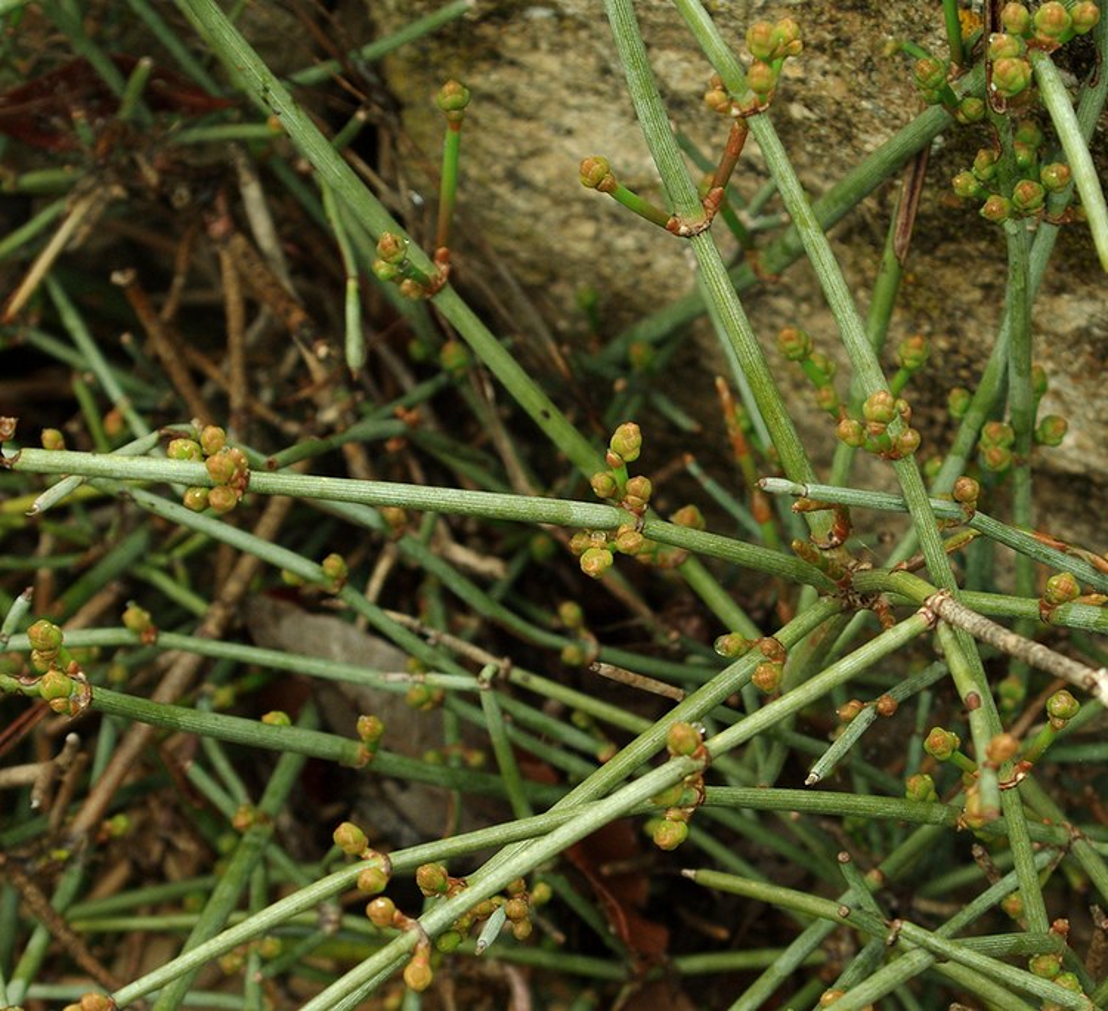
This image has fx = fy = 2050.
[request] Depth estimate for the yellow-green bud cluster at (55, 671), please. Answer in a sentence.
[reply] The camera is separated from the yellow-green bud cluster at (55, 671) by 174 mm.
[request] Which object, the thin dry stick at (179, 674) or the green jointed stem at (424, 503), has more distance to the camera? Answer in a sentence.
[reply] Given the thin dry stick at (179, 674) and the green jointed stem at (424, 503), the farther one from the lens is the thin dry stick.
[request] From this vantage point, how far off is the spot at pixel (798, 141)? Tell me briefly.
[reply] The depth of the spot at pixel (798, 141) is 206 mm.
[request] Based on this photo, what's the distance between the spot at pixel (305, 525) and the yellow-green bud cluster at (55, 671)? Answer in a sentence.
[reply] The direct distance between the spot at pixel (305, 525) and the yellow-green bud cluster at (55, 671) works out to 77 mm.
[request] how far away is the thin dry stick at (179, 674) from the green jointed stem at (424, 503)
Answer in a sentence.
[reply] The straight-line distance between the green jointed stem at (424, 503) and the thin dry stick at (179, 674) is 70 mm.
